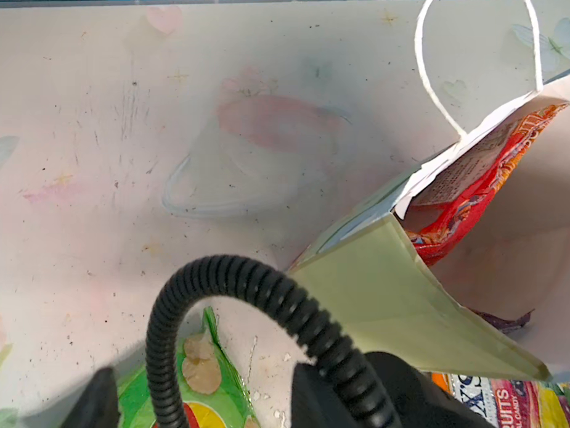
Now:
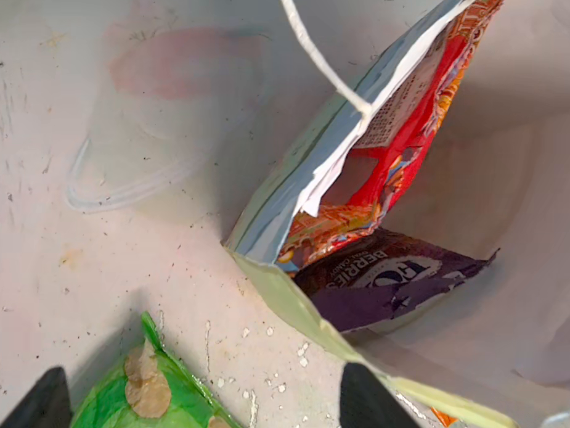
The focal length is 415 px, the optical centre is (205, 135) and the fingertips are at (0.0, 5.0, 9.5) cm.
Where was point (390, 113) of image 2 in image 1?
[456, 182]
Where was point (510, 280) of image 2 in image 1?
[541, 335]
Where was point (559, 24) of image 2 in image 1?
out of view
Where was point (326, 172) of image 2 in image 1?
[418, 182]
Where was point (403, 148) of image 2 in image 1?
[470, 195]
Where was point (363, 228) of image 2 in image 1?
[435, 243]
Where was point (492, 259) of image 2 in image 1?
[525, 319]
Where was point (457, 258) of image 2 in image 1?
[496, 318]
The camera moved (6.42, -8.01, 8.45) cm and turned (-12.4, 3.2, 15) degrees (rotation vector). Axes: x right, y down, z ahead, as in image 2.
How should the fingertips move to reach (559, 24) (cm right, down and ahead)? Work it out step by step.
In image 1: out of view, so can't triangulate
Depth by eye ≈ 23.4 cm
Right of the camera ≈ 20.0 cm
Down from the camera ≈ -5.9 cm
From the fingertips = (right, down, depth) − fingertips = (20.0, -5.9, 23.4) − (0.0, 5.0, 9.5) = (20.0, -10.9, 13.9) cm
Between the fingers? no
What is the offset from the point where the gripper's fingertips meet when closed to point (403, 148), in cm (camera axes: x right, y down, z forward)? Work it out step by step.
In image 1: (470, 195)
Lens distortion: small
Without the rotation = (470, 195) rotated by (12.4, -3.2, -15) degrees = (436, 39)
Disparity in y = 39 − 148 = -109 px
Pixels from centre = 39 − 135 = -96 px
Depth = (focal length × move down − pixels from centre × move ahead) ÷ disparity = (415 × (-8.01) − (-96) × 8.45) ÷ (-109) = (-3324.15 − (-811.2)) ÷ (-109) = -2512.95 ÷ (-109) = 23.1 cm
Right of the camera = (x − centre x) × depth ÷ focal length = (403 − 205) × 23.1 ÷ 415 = 11.0 cm
Down from the camera = (y − centre y) × depth ÷ focal length = (148 − 135) × 23.1 ÷ 415 = 0.7 cm
From the fingertips = (right, down, depth) − fingertips = (11.0, 0.7, 23.1) − (0.0, 5.0, 9.5) = (11.0, -4.3, 13.6) cm
Between the fingers? no
